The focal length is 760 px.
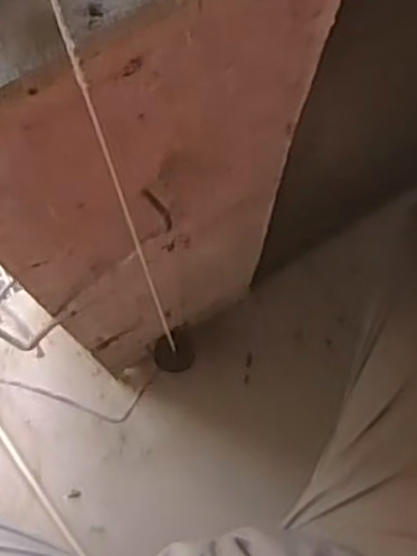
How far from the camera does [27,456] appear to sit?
0.81 metres

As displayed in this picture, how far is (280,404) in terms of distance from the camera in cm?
84.2

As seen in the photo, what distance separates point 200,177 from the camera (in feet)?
1.31

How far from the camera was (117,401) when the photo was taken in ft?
2.69

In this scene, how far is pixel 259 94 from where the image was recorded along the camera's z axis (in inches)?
13.50

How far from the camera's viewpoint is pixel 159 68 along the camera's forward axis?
262 millimetres

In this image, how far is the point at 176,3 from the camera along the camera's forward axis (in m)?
0.24

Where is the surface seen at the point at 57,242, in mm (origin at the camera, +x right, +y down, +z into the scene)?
(-73, -17, 365)

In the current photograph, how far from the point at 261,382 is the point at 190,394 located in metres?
0.08

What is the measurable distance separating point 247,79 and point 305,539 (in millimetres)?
342

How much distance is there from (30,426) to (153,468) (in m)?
0.14

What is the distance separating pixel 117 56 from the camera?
239 millimetres

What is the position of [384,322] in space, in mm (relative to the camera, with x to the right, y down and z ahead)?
(141, 36, 623)

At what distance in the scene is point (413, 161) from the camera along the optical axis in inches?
34.50

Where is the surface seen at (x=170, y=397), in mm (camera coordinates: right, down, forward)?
(-42, 130, 830)

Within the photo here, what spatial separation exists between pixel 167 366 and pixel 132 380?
3.59 inches

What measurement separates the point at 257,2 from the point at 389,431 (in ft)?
1.28

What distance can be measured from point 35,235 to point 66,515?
0.54 metres
